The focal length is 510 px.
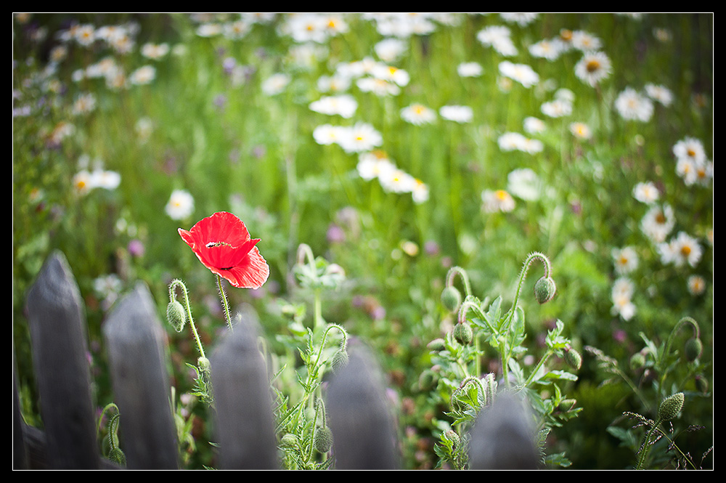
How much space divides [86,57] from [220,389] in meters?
2.45

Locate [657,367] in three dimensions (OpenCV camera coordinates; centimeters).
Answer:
(65, 28, 111)

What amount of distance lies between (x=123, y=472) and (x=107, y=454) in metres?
0.23

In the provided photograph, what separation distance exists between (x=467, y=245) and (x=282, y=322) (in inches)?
32.9

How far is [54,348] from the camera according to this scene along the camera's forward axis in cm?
87

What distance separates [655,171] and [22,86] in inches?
104

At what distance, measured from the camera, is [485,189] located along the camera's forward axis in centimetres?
222

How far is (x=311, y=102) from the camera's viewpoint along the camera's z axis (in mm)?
2482

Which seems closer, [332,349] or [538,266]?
[332,349]

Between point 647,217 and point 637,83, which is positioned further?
point 637,83

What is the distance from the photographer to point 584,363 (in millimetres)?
1764

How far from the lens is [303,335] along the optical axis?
41.6 inches

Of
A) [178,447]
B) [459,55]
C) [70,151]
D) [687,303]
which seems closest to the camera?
[178,447]

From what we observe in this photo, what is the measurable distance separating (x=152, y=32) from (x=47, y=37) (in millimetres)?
588

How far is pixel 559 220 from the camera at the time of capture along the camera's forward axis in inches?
76.3

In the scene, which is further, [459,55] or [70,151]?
[459,55]

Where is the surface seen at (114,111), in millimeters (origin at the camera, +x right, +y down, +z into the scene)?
(-1345, -703, 2732)

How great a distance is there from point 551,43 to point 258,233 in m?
1.78

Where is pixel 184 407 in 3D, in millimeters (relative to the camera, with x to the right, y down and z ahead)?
(-501, 463, 1413)

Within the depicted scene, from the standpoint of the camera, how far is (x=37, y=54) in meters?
2.21

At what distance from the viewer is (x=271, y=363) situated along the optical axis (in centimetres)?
124

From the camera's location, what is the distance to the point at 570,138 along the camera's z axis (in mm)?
2223

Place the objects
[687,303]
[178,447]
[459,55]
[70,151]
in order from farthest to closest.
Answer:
[459,55] → [70,151] → [687,303] → [178,447]
